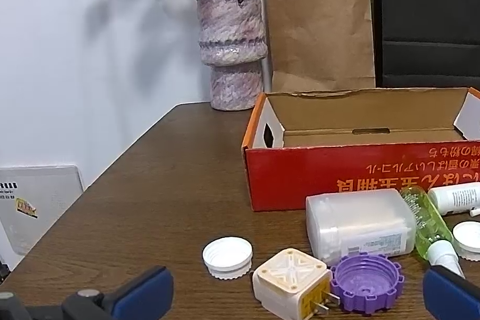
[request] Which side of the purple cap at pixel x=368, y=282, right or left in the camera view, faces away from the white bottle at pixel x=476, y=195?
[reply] left
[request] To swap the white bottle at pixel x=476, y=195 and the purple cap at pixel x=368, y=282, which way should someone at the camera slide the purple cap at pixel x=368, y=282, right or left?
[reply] right
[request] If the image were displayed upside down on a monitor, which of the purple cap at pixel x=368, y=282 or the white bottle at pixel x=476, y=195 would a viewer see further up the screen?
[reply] the purple cap
